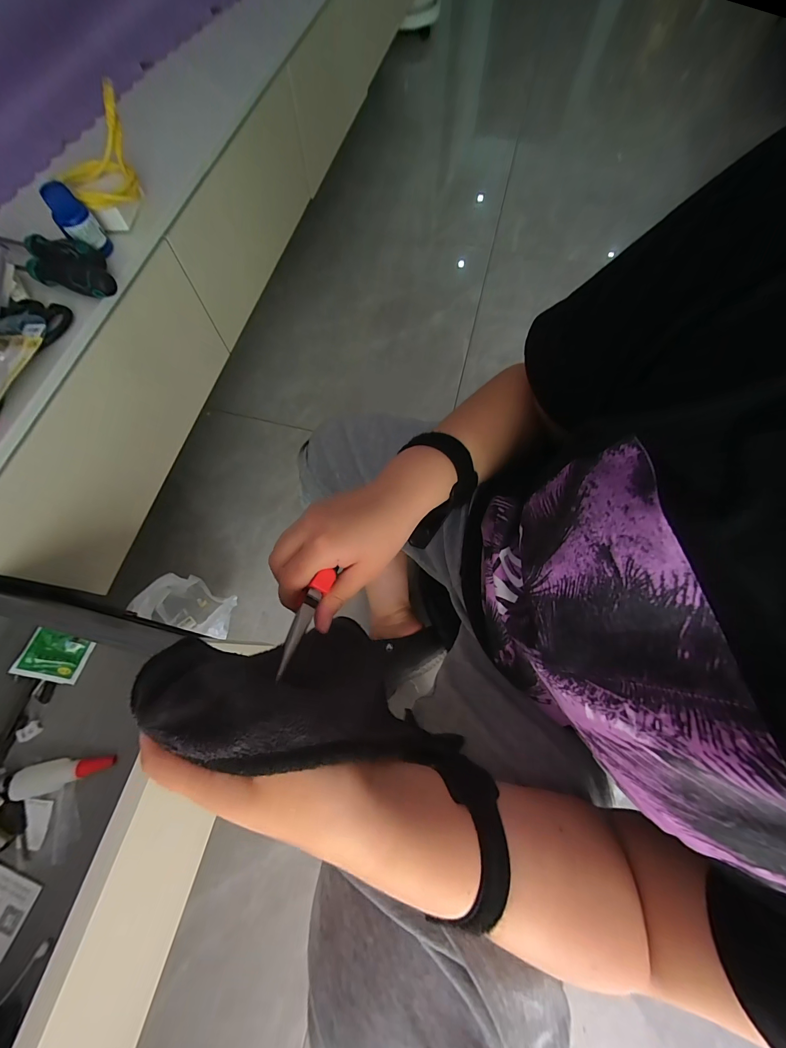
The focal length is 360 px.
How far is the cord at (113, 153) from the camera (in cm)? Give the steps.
Endpoints: (103, 81), (136, 202)
Real size ~ 16.5 cm
Size in pixels = sqrt((136 - 103)**2 + (202 - 81)**2) = 125 px
Distance from the camera = focal length * real size / size in pixels = 360 * 16.5 / 125 = 47.5 cm
